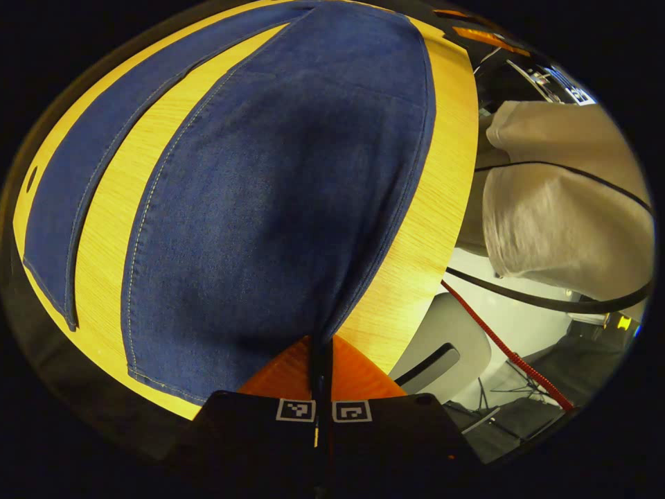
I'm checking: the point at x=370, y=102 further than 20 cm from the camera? No
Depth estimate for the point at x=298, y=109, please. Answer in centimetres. 11 cm
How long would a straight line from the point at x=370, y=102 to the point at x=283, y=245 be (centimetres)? 13 cm
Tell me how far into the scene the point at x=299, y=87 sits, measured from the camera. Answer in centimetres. 11 cm
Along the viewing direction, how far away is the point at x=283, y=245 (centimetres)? 12 cm
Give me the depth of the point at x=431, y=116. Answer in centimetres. 13 cm
